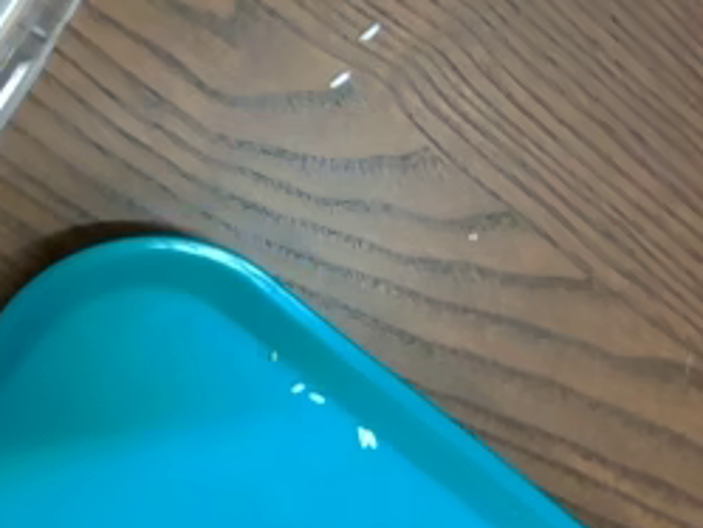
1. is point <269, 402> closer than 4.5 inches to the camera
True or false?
false
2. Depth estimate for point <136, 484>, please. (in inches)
Close to 9.7 inches.
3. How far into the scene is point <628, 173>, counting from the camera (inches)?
Roughly 11.4 inches from the viewpoint.
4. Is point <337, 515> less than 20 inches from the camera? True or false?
true
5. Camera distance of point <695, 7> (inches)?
It's 11.4 inches away.
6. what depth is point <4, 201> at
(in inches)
I'd estimate 8.9 inches.
